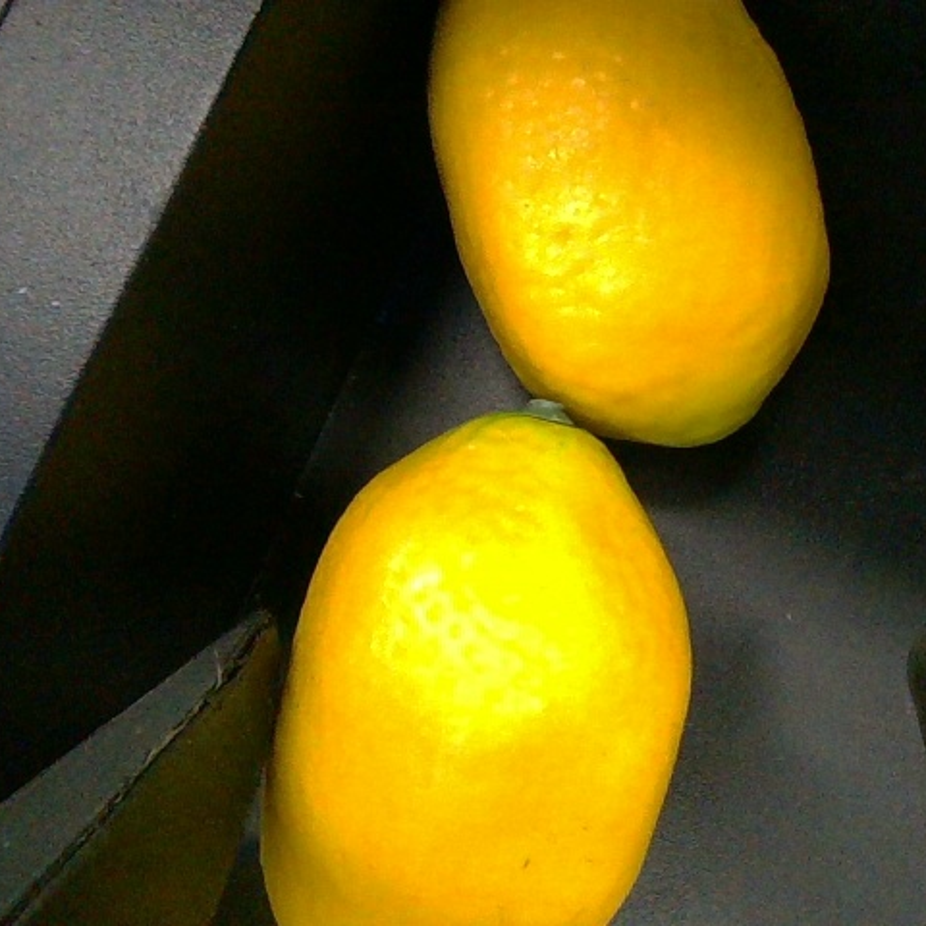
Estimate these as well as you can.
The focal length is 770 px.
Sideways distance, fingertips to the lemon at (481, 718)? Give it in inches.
Left by 0.5 in.
